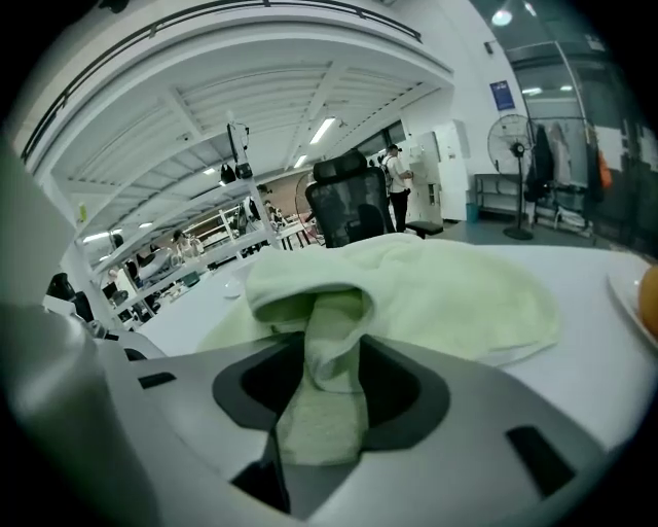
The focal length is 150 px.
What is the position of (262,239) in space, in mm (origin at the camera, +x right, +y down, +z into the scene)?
(-505, -157, 1087)

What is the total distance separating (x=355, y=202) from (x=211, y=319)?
2.988 ft

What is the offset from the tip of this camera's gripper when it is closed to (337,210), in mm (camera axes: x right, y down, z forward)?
(50, -367, 836)

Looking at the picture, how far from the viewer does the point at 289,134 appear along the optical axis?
2.920 metres

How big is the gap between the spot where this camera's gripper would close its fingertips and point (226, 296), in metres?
0.307

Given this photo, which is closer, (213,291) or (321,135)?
(213,291)

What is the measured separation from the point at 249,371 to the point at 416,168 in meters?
3.424

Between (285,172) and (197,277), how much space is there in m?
4.149

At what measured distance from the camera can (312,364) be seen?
0.344 feet

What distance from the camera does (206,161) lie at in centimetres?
104.7

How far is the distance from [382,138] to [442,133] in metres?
2.116

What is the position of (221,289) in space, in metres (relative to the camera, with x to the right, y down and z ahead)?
(-0.294, 0.079, 0.362)

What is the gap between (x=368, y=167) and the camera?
876mm

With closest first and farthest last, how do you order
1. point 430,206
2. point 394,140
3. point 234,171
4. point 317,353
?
point 317,353
point 234,171
point 430,206
point 394,140

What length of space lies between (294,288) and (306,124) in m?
3.760

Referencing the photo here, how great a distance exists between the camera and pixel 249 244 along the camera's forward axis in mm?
1058

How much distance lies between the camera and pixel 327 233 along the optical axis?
3.192 feet

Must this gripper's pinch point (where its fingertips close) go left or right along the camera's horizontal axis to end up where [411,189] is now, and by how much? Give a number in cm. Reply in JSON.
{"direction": "right", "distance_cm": 164.8}

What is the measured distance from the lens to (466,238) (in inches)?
64.24

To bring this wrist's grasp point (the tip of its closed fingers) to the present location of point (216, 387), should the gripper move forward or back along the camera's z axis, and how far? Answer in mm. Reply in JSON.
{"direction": "back", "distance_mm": 62}

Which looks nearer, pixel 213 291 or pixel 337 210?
pixel 213 291

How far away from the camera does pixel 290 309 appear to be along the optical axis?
0.124 m

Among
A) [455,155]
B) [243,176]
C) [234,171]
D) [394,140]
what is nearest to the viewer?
[243,176]

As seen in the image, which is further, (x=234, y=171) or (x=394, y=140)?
(x=394, y=140)

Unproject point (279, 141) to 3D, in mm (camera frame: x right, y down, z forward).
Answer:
(-1245, -2868, 3089)

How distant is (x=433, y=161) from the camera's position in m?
2.113

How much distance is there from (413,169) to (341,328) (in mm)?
3407
